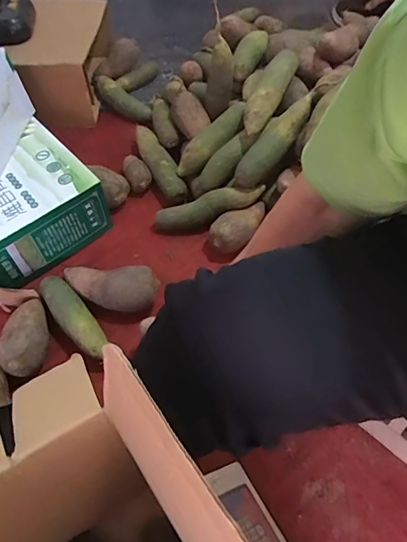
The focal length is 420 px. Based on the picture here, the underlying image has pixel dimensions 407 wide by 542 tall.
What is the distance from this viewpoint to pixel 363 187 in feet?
1.148

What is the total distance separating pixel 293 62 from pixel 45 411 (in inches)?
31.40

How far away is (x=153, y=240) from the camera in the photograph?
0.866m

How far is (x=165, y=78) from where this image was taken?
1.209 meters

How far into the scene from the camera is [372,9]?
4.064ft

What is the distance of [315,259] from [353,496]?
17.54 inches

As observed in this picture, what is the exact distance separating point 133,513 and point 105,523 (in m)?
0.033

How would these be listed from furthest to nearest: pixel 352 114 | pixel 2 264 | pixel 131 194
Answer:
pixel 131 194
pixel 2 264
pixel 352 114

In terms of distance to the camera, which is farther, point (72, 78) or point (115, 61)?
point (115, 61)

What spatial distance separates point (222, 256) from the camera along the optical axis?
0.806m

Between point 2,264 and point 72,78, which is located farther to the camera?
point 72,78

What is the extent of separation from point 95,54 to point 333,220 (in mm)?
936

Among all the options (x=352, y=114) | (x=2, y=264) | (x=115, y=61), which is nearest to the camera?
(x=352, y=114)

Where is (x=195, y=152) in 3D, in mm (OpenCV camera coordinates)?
(-16, -245, 864)

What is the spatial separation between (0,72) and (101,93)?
1.187ft

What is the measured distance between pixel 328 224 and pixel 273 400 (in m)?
0.210

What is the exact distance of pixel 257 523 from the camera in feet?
1.805

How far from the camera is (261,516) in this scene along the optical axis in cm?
55.9

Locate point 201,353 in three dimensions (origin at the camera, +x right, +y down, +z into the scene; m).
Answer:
(-0.001, 0.053, 0.280)

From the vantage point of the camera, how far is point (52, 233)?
0.767 meters

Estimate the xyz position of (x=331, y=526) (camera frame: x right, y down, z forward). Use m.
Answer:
(0.165, 0.330, 0.578)

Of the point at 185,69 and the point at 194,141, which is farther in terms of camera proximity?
the point at 185,69

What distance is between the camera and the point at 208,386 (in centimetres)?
27.8
